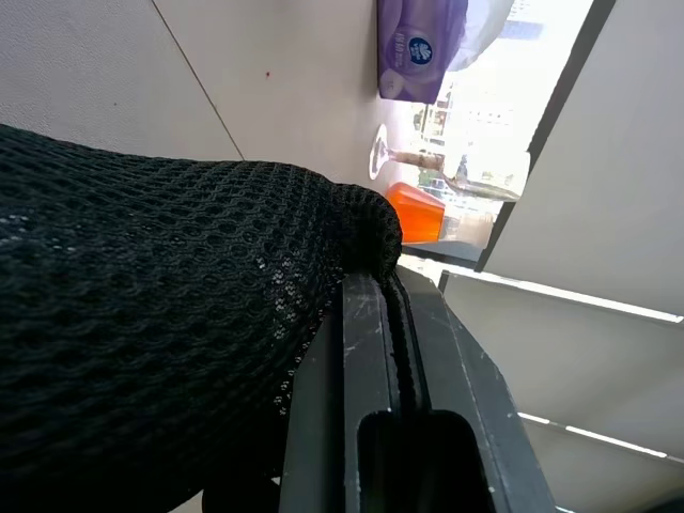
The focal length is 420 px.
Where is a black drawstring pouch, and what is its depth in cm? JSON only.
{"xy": [161, 322], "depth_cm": 6.0}
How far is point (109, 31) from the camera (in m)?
0.117
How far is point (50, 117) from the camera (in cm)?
10.5
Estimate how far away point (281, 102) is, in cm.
22.8
